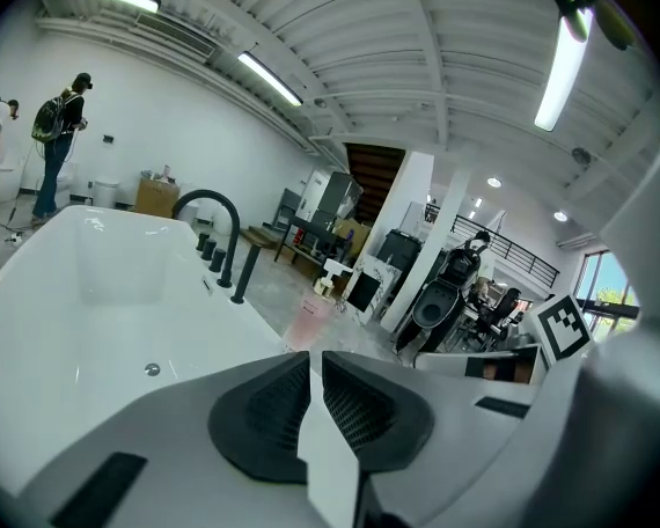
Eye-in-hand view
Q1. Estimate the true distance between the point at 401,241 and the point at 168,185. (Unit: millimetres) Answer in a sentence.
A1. The distance of the point at 401,241 from the point at 168,185 is about 3470mm.

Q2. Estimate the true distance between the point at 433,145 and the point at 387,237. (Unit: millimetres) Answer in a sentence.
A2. The distance of the point at 433,145 from the point at 387,237 is about 1524mm.

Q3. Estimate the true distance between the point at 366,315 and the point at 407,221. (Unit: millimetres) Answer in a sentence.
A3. The distance of the point at 366,315 from the point at 407,221 is about 2270mm.

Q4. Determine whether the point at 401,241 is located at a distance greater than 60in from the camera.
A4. yes

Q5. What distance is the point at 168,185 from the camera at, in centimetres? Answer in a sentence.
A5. From where the picture was taken, the point at 168,185 is about 172.9cm away.

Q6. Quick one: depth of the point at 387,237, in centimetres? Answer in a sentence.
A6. The camera is separated from the point at 387,237 by 267.9cm.

